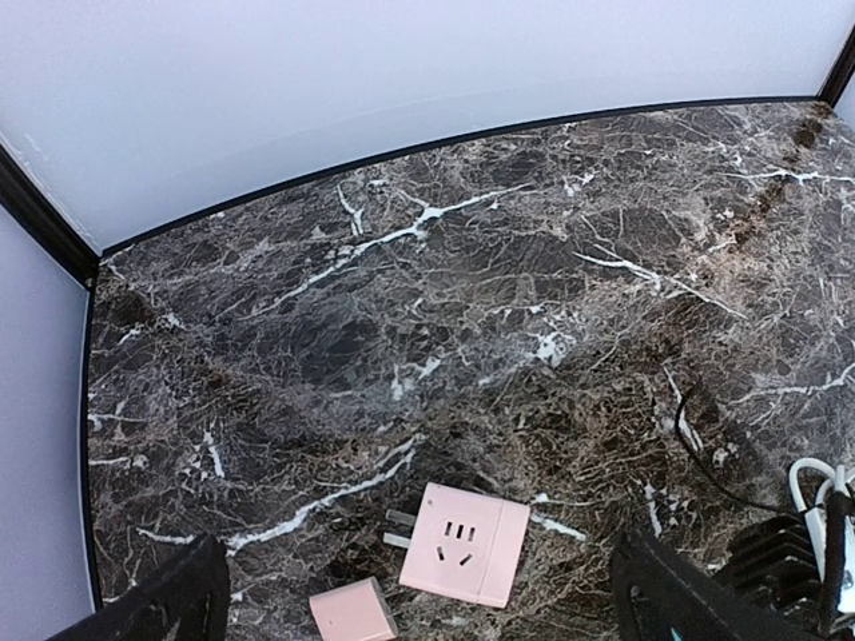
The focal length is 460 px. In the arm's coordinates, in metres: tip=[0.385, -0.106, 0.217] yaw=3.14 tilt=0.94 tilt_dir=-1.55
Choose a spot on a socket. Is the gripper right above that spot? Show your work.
Socket: pixel (464, 548)
Where the gripper would land: (438, 564)
Gap right in the picture: about 0.014 m
Gap up in the picture: about 0.008 m
Picture right, in the arm's axes = (cos(yaw), sin(yaw)) = (cos(3.14), sin(3.14)) = (-1.000, 0.002)
Picture up, in the arm's axes = (-sin(yaw), cos(yaw)) = (-0.002, -1.000)
Move = gap right * picture right + gap up * picture up = 0.014 * (-1.000, 0.002) + 0.008 * (-0.002, -1.000) = (-0.014, -0.008) m
New position = tip + move = (0.385, -0.106) + (-0.014, -0.008) = (0.371, -0.114) m
Length of the move = sqrt((-0.014)^2 + (-0.008)^2) = 0.016 m
Lined up (within 0.02 m)? 0.016 < 0.02, so yes
